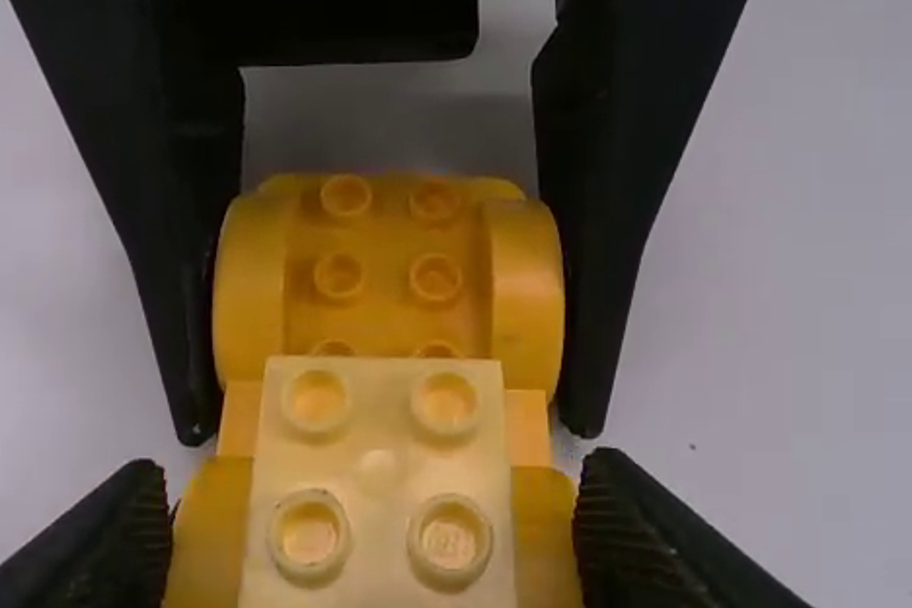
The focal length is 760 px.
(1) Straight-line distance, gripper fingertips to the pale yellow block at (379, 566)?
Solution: 9mm
